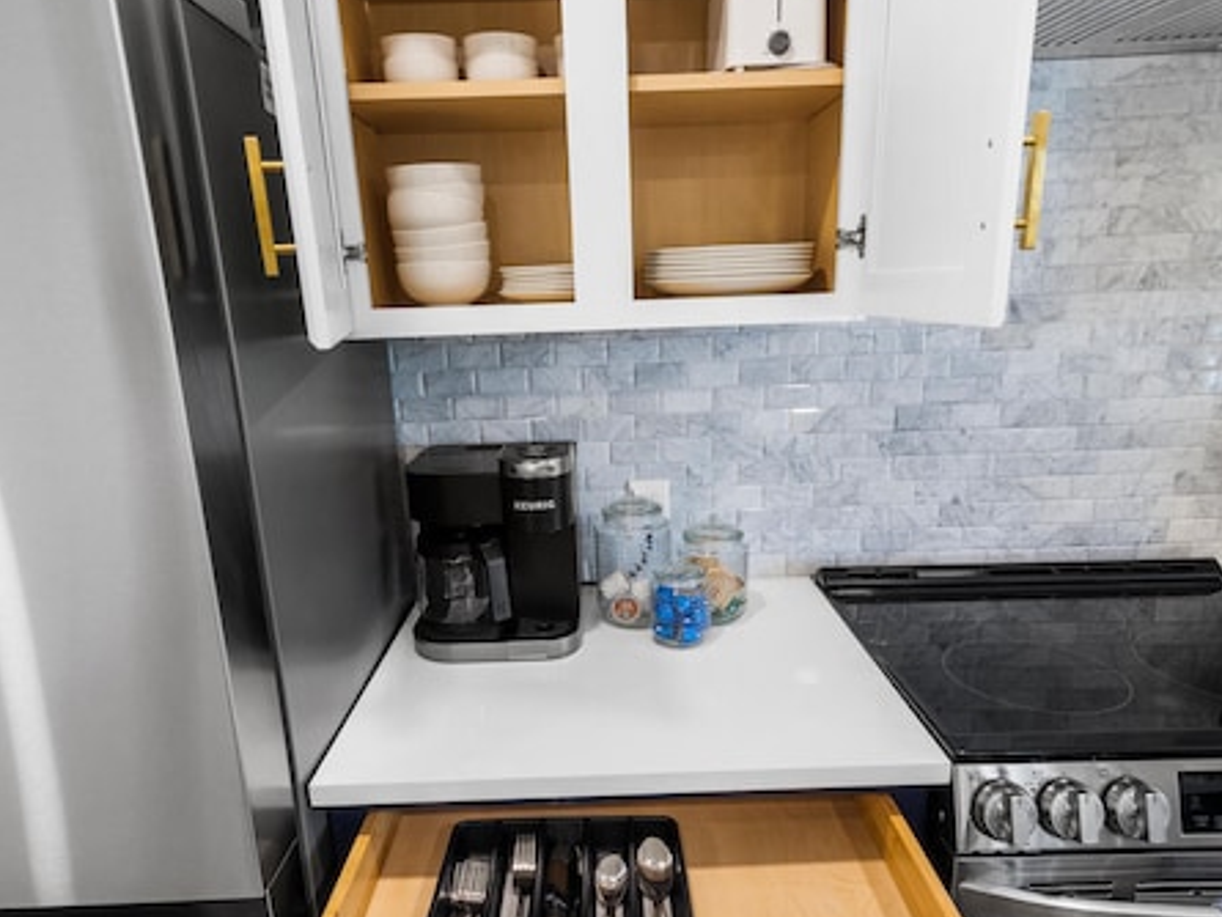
Measured in 3D, the distance from point (803, 539) to the wooden drawer box located at (759, 912) is 2 feet.
The fork located at (523, 899) lies at a distance from point (1108, 528) of about 4 feet.
The distance from the black coffee maker located at (495, 550) to point (1215, 382) is 4 feet.
The range from the camera to the wooden drawer box is 3 feet.
The black coffee maker appears at a camera distance of 4 feet.
Relative to the camera, the fork located at (523, 899) sits at a depth of 3 feet.
